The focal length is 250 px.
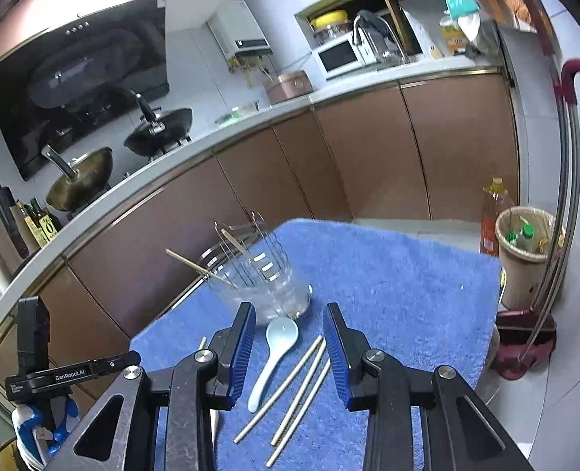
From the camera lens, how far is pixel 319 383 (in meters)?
0.264

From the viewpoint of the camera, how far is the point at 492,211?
2.202 feet

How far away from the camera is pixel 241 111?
1163 millimetres

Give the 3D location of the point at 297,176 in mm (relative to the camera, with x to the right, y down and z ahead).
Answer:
(32, -254, 1034)

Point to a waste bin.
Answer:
(526,246)

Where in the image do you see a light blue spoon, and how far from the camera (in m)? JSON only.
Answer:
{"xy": [277, 353], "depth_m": 0.324}

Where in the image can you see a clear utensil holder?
(261, 289)

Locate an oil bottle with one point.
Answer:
(494,218)

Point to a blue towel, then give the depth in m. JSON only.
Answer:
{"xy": [392, 289], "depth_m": 0.351}

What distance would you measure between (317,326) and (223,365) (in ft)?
0.992

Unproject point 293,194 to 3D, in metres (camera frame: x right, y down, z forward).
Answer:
(0.017, -0.173, 1.021)

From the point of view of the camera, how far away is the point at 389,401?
53 mm

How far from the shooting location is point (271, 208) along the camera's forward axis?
3.072 ft

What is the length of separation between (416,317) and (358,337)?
257mm

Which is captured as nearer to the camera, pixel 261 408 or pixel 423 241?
pixel 261 408

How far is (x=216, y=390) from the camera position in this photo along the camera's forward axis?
0.212 ft

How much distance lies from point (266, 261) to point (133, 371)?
288 millimetres

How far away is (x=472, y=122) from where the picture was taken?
66.1 cm

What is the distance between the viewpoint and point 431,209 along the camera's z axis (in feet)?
3.341

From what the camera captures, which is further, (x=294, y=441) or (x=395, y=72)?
(x=395, y=72)

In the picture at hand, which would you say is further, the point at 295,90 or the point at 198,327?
the point at 295,90

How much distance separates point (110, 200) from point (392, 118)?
1.056 meters
